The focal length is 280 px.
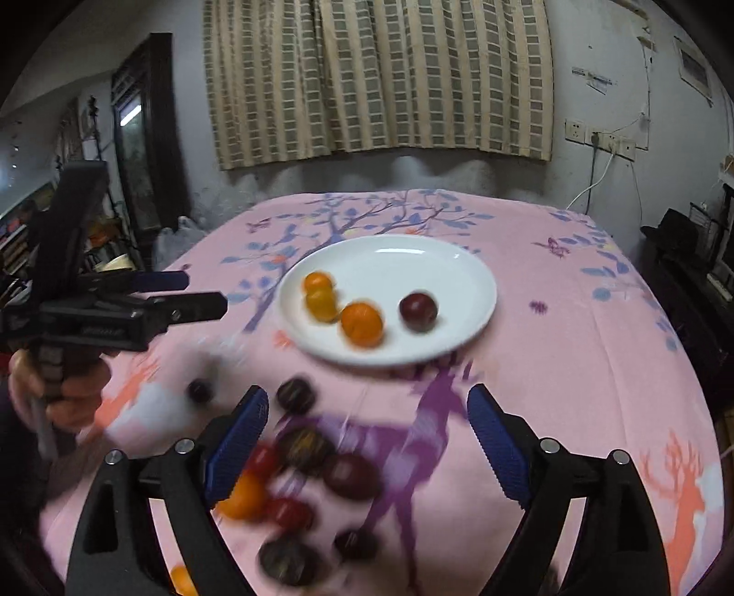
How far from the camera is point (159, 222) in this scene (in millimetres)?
1258

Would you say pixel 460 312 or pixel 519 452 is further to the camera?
pixel 460 312

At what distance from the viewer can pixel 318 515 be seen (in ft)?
0.524

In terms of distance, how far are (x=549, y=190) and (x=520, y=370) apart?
976 mm

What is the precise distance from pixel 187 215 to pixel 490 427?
180.5 cm

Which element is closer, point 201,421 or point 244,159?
point 201,421

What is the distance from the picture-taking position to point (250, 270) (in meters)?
0.437

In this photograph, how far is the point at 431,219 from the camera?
19.95 inches

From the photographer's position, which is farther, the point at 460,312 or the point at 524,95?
the point at 524,95

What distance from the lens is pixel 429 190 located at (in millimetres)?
614

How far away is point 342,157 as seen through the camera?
1.029 meters

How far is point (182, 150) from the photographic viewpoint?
3.831 feet

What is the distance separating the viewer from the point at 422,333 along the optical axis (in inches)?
11.25

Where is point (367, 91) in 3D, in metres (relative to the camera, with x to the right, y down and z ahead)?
(-0.003, -0.739, 0.736)

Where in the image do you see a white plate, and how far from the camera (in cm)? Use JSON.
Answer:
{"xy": [412, 267], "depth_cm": 38.5}

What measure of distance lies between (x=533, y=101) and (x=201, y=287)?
41.05 inches

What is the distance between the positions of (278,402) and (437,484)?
14.3 centimetres

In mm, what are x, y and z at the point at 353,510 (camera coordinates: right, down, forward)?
(-10, 138, 162)
